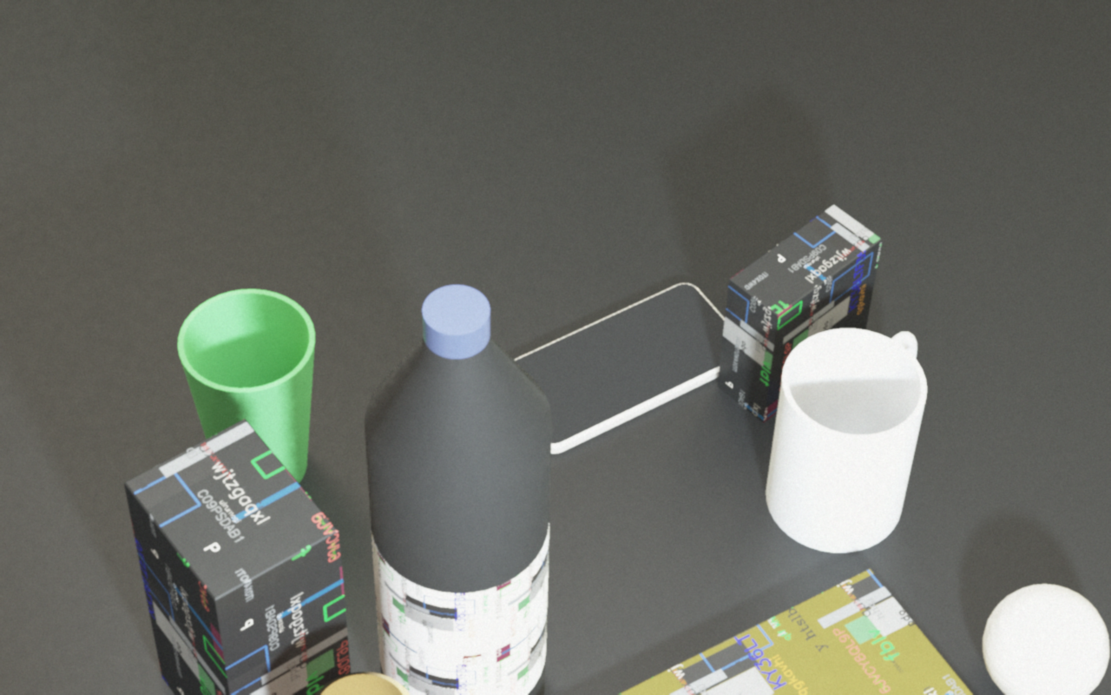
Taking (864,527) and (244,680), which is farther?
(864,527)

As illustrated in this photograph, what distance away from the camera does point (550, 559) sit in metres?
1.340

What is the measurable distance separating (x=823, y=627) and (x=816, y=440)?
0.339 feet

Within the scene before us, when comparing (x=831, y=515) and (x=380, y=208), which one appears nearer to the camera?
(x=831, y=515)

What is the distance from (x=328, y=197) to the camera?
152.3cm

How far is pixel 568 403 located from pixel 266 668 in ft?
0.993

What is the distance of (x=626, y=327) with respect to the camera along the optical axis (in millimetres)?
1444

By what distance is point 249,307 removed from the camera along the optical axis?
1.325 meters

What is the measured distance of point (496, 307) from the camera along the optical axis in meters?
1.464

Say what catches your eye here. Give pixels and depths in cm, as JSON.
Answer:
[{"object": "bottle", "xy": [460, 509], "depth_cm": 108.5}, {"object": "box", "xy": [239, 572], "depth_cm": 111.7}]

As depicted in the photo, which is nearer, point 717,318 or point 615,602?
point 615,602

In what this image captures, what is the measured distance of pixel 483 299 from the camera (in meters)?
1.051

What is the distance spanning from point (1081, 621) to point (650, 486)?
266mm

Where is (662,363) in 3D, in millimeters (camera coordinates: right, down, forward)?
(65, 10, 1426)

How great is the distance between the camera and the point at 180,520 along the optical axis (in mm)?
1136

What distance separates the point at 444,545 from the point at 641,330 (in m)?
0.367

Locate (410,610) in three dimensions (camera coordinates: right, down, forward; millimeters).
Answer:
(-71, 129, 1159)

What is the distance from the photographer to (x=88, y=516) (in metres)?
1.354
